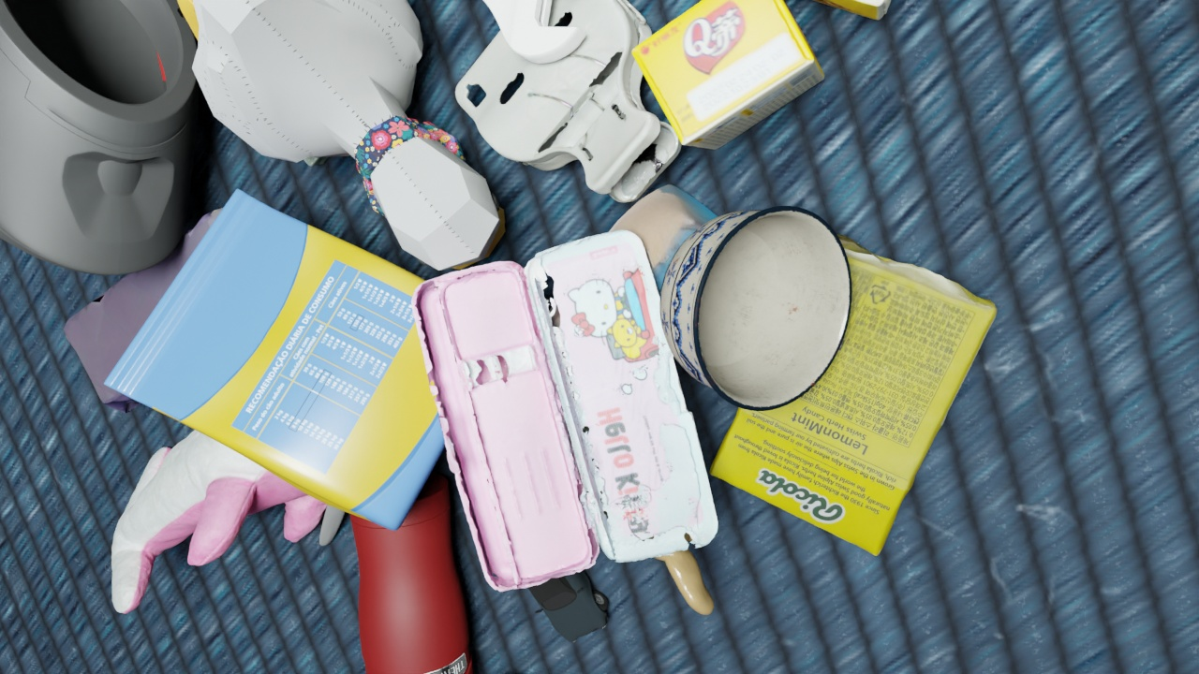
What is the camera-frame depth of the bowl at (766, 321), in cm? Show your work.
Edges: (757, 209), (757, 410)
Actual size across the line of sight ≈ 11.7 cm
Size in the image = 410 − 209 = 201 px
Focal length ≈ 860 px
Depth = focal length × actual size / size in the image = 860 × 11.7 / 201 = 50.1 cm
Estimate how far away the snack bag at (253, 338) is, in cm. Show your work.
Edges: (158, 301), (442, 451)
Actual size across the line of sight ≈ 21.6 cm
Size in the image = √((442 − 158)² + (451 − 301)²) = 321 px
Depth = focal length × actual size / size in the image = 860 × 21.6 / 321 = 57.9 cm
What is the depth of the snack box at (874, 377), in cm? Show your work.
Edges: (920, 267), (797, 518)
Actual size across the line of sight ≈ 18.1 cm
Size in the image = √((920 − 797)² + (518 − 267)²) = 280 px
Depth = focal length × actual size / size in the image = 860 × 18.1 / 280 = 55.6 cm
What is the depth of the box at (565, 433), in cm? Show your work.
Edges: (553, 247), (635, 561)
Actual size across the line of sight ≈ 20.2 cm
Size in the image = √((635 − 553)² + (561 − 247)²) = 325 px
Depth = focal length × actual size / size in the image = 860 × 20.2 / 325 = 53.5 cm
